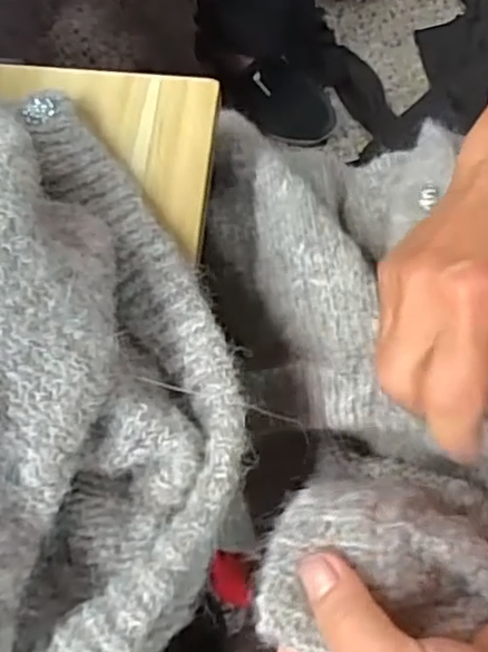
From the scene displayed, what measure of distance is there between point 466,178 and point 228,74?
0.828m

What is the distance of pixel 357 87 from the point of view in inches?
43.34

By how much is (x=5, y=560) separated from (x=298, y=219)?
19.2 centimetres

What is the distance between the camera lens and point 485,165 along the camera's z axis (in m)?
0.280

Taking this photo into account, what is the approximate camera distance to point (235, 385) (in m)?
0.299

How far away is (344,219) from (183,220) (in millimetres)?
108

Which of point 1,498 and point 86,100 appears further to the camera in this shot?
point 86,100

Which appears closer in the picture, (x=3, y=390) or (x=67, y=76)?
(x=3, y=390)

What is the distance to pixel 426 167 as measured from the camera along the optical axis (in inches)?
14.62

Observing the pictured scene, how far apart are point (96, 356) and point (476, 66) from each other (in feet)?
3.303

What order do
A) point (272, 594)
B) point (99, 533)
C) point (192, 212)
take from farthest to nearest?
point (192, 212)
point (99, 533)
point (272, 594)

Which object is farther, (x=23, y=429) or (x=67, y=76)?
(x=67, y=76)

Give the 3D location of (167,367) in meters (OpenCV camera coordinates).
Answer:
(-0.031, 0.015, 0.311)

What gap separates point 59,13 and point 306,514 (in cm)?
113.3

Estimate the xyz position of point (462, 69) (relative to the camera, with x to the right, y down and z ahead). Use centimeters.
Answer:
(35.8, -41.9, 108.6)

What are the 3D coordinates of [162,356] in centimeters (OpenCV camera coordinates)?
(-3.4, 1.1, 31.2)

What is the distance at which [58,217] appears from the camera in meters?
0.301

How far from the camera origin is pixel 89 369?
27.7 centimetres

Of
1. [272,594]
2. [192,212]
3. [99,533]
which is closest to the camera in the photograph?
[272,594]

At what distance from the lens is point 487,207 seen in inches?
10.45

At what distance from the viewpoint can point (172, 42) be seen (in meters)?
1.158

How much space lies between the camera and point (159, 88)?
358 millimetres

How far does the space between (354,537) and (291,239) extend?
0.503ft
